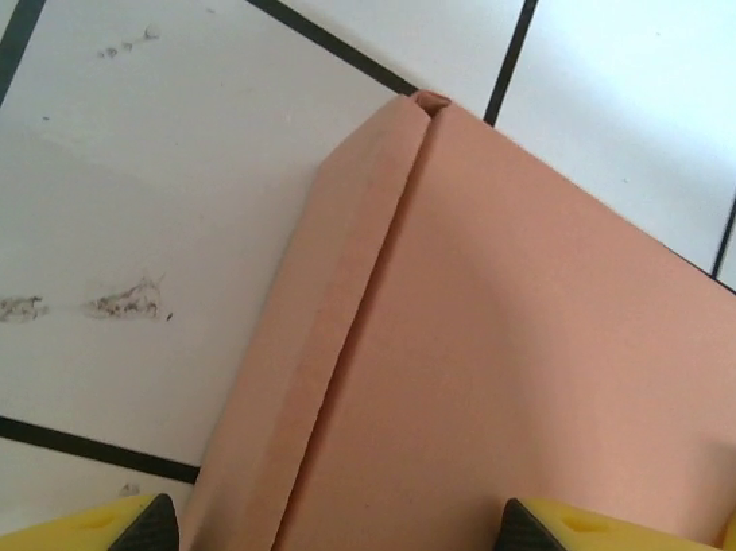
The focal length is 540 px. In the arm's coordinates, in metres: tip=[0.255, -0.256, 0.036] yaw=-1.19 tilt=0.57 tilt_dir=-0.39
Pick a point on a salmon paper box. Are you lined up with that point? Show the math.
Salmon paper box: pixel (473, 342)
Spot straight below the gripper: (339, 520)
Gap right in the picture ~ 0.021 m
Gap up in the picture ~ 0.031 m
Picture right, in the arm's axes = (cos(yaw), sin(yaw)) = (cos(-1.19), sin(-1.19)) = (0.372, -0.928)
Picture up, in the arm's axes = (-sin(yaw), cos(yaw)) = (0.928, 0.372)
Move = gap right * picture right + gap up * picture up = 0.021 * (0.372, -0.928) + 0.031 * (0.928, 0.372) = (0.037, -0.008) m
Target = tip + move = (0.255, -0.256) + (0.037, -0.008) = (0.292, -0.264) m
Distance to move = sqrt(0.037**2 + (-0.008)**2) = 0.038 m
Lined up (within 0.02 m)? 0.038 >= 0.02, so no
